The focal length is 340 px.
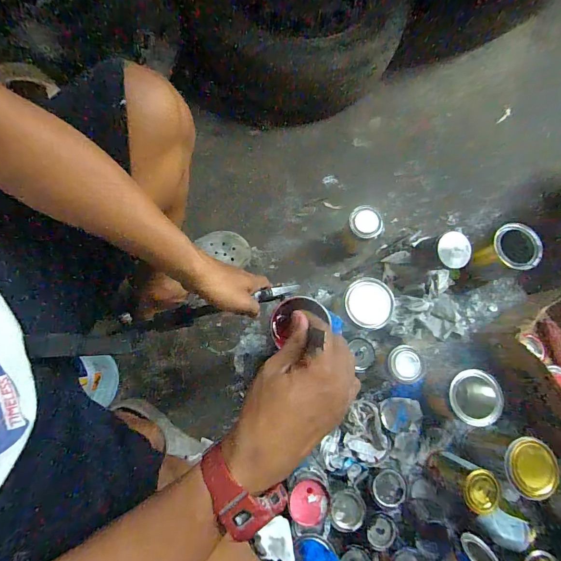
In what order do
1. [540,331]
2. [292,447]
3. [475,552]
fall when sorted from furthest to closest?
[540,331] → [475,552] → [292,447]

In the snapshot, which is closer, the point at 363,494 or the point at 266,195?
the point at 363,494

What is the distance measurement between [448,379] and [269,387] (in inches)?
22.06

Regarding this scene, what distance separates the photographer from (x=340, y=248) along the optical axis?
0.858 meters

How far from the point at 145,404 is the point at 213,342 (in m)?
0.188

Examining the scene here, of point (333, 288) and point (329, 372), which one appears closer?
point (329, 372)

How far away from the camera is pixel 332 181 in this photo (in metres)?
0.904

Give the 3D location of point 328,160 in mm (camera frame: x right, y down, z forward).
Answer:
(127, -322, 913)

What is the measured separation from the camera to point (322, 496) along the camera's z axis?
2.084ft

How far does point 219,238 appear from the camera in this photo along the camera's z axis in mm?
782

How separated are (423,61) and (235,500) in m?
1.116

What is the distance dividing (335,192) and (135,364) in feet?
2.095

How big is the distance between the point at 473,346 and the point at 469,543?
385 mm

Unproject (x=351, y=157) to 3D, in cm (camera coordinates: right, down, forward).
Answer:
(19.2, -33.3, 92.7)

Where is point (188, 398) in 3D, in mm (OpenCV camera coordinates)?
(-200, 256, 745)

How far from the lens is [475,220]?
35.06 inches

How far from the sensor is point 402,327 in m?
0.760

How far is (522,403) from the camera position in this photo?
72.9cm

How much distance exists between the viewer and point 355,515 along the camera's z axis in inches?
26.23

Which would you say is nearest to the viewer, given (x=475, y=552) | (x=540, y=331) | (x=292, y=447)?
(x=292, y=447)

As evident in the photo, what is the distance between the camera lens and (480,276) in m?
0.859

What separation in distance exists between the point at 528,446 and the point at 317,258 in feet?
1.869
